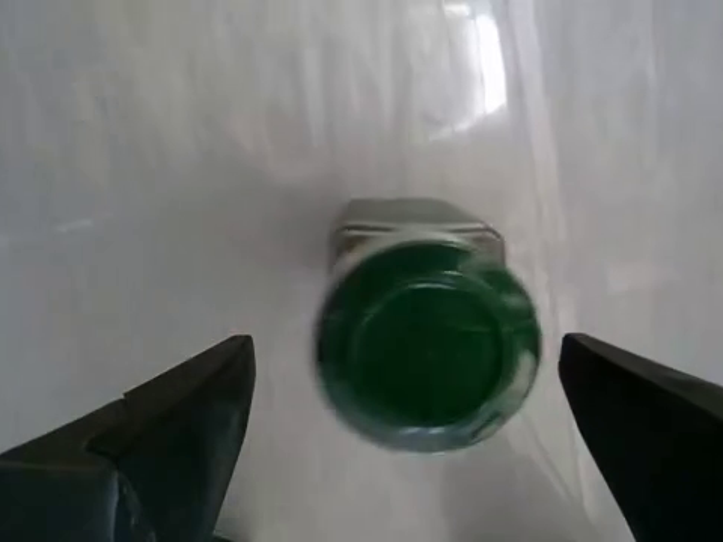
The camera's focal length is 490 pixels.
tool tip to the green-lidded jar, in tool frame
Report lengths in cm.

0.6 cm to the right, 1.8 cm up, 0.4 cm back.

